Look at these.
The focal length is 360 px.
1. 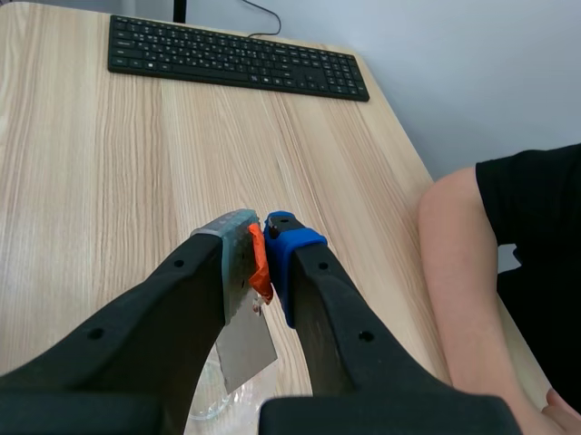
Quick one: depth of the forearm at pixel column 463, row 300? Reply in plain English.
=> Roughly 38.1 centimeters.
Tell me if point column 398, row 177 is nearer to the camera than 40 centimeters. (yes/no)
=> No
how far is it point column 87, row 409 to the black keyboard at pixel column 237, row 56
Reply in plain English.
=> roughly 59.4 centimeters
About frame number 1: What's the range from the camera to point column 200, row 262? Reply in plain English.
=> 8.9 centimeters.
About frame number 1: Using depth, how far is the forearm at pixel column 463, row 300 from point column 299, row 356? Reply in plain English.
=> I'd say 18.7 centimeters.
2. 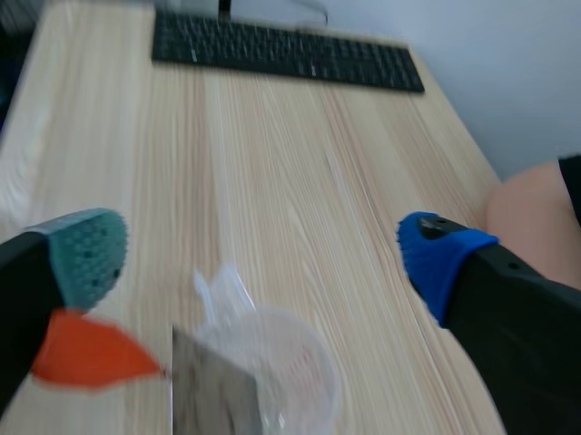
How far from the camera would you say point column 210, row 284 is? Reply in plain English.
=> Around 31.2 centimeters.
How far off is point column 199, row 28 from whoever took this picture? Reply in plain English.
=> About 51.4 centimeters from the camera.
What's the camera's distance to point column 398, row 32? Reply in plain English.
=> Depth: 65.8 centimeters.
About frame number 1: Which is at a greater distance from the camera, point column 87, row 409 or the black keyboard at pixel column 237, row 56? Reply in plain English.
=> The farther one is the black keyboard at pixel column 237, row 56.
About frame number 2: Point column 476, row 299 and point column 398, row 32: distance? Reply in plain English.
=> approx 69.5 centimeters
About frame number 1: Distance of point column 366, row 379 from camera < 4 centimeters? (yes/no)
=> No
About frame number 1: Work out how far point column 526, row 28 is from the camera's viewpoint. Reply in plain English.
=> Its depth is about 55.9 centimeters.
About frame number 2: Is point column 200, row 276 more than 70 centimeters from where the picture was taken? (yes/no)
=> No
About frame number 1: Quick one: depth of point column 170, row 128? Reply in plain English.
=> That's 45.8 centimeters.
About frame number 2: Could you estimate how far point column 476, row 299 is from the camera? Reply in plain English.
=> Roughly 8.4 centimeters from the viewpoint.
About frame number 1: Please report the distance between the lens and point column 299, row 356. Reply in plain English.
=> I'd estimate 34.4 centimeters.
